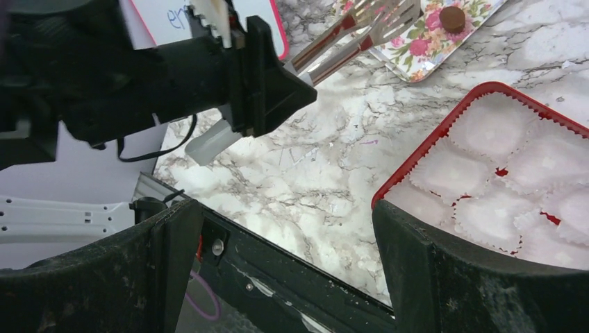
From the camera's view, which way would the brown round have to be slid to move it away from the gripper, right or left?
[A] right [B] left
A
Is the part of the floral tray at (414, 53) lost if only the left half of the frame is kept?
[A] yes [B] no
A
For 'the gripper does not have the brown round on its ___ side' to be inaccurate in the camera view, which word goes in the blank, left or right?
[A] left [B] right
B
